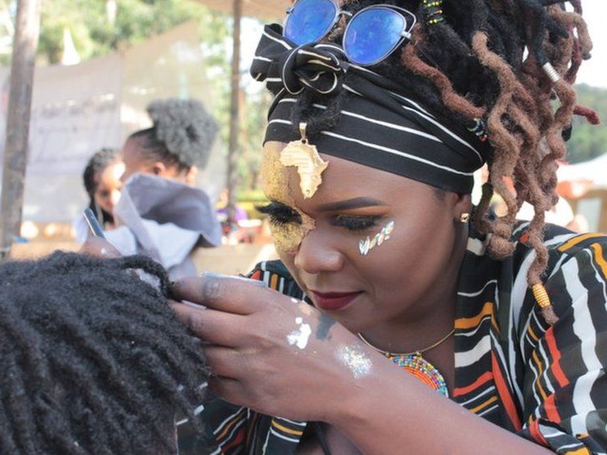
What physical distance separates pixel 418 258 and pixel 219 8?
6241mm

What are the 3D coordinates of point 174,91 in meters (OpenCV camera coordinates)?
(-1.24, -1.31, 7.36)

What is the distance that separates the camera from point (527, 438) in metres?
1.17

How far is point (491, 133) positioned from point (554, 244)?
0.24m

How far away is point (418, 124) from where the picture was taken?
1.44 meters

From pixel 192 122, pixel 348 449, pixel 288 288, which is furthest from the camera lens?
pixel 192 122

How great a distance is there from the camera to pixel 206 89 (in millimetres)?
7307

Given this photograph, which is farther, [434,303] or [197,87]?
[197,87]

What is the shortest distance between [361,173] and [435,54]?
28 cm

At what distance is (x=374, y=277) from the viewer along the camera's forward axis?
145 cm

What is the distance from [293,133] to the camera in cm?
148

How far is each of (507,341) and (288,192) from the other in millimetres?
489

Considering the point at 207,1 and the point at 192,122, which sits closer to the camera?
the point at 192,122

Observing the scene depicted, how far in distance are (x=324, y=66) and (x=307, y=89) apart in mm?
56

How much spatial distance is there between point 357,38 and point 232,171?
6.21m

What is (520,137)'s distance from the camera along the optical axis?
147 cm

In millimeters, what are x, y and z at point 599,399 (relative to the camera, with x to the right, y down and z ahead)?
(448, 260, 1186)

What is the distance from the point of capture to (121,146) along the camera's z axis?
7.04m

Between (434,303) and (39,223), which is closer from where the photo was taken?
(434,303)

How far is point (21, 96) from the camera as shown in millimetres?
4917

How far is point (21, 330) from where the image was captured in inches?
33.4

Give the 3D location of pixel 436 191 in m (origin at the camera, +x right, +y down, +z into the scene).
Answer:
(0.25, -0.07, 1.47)

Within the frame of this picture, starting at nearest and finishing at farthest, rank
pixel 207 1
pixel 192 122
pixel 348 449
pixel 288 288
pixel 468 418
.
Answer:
pixel 468 418
pixel 348 449
pixel 288 288
pixel 192 122
pixel 207 1
